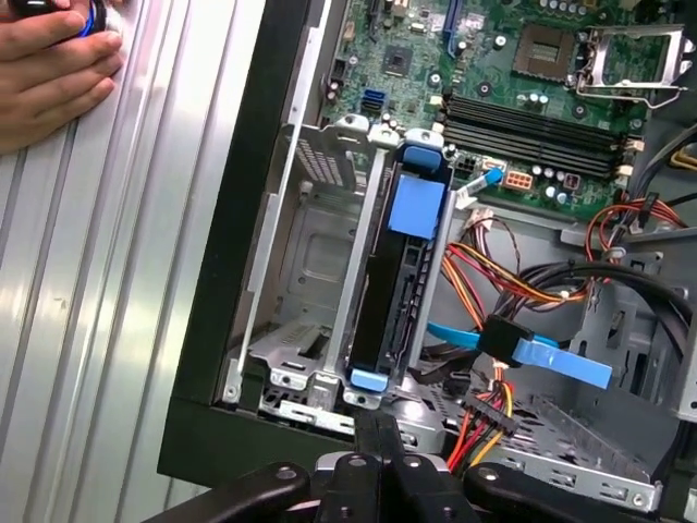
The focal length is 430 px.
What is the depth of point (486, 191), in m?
0.343
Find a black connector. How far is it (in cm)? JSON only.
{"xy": [497, 418], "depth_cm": 18.1}
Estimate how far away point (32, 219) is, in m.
0.377
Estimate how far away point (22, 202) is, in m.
0.377
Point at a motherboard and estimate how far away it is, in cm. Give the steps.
Position in the image: (482, 73)
Opposite edges: (337, 54), (645, 116)
Apparent span = sqrt((645 - 337)**2 + (116 - 54)**2) = 314 px
True span ~ 24.8 cm
Depth = focal length * true span / apparent span = 430 * 24.8 / 314 = 34.0 cm
